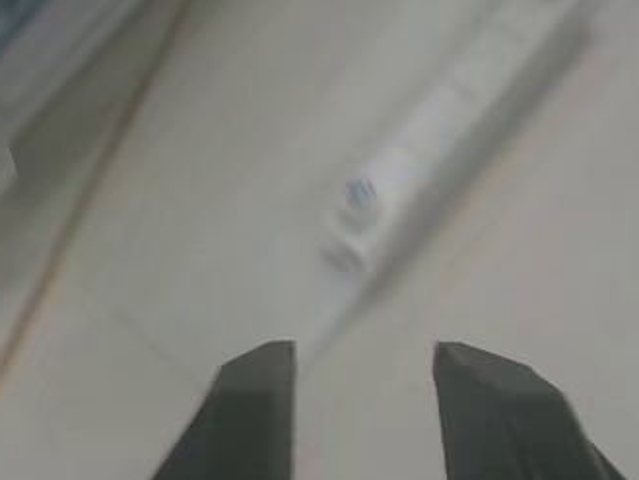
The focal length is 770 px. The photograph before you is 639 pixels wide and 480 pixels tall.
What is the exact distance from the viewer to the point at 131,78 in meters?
0.313

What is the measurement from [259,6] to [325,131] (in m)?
0.065

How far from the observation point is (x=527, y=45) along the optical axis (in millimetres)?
278

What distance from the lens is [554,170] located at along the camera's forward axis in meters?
0.258

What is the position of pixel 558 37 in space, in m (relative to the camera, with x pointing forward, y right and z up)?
(0.277, 0.084, 0.071)

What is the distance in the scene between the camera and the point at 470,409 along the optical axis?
8.1cm

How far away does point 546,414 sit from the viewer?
0.238 ft

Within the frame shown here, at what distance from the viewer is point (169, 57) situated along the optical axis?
0.312 meters

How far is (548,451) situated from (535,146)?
0.684 ft

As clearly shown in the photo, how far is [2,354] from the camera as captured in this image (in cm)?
28.4

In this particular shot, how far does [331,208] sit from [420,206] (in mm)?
31

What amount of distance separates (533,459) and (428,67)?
0.768ft

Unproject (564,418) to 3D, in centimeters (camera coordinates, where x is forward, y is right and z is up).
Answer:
(7.2, 2.4, -1.7)

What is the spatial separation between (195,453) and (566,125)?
224 millimetres

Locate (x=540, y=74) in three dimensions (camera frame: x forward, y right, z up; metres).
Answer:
(0.273, 0.077, 0.057)

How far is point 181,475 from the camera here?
0.224 feet

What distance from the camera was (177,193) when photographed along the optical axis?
0.290 m
